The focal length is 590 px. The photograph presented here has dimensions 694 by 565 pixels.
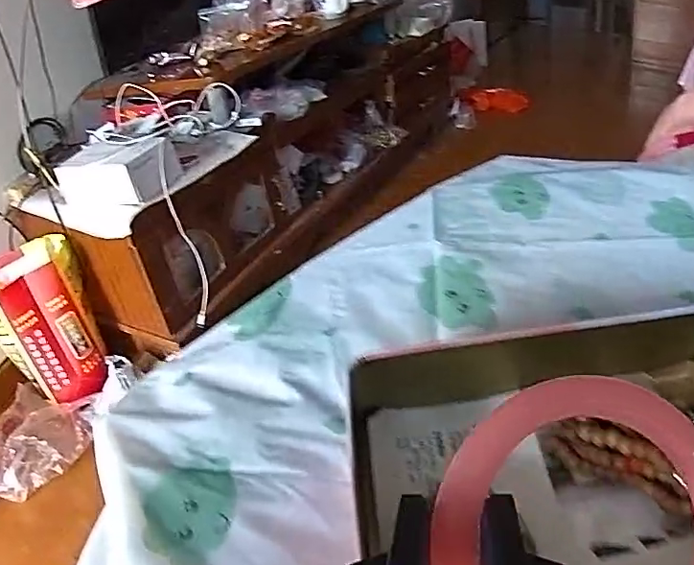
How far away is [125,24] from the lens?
1.242 m

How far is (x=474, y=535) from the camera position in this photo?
111 mm

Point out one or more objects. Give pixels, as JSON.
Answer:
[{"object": "cluttered wooden cabinet", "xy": [252, 160]}, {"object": "bead string", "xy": [597, 448]}]

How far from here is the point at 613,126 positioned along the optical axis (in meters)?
2.134

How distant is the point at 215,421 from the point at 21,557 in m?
0.964

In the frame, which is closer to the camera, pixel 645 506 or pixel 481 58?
pixel 645 506

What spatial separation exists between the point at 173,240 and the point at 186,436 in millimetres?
897

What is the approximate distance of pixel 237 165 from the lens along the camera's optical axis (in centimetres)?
123.6

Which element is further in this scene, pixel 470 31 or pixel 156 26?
pixel 470 31

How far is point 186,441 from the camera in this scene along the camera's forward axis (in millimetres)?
285

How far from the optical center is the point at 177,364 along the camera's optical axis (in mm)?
350

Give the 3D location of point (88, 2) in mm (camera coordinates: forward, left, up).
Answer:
(1092, 579, 614)

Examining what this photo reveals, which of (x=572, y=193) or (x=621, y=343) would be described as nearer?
(x=621, y=343)

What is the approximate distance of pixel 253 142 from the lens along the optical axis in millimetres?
1169

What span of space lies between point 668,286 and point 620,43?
3.668 m

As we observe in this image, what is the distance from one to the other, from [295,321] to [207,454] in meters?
0.102

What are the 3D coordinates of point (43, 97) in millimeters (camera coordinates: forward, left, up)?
(1219, 729, 450)

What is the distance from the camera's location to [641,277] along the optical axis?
13.67 inches
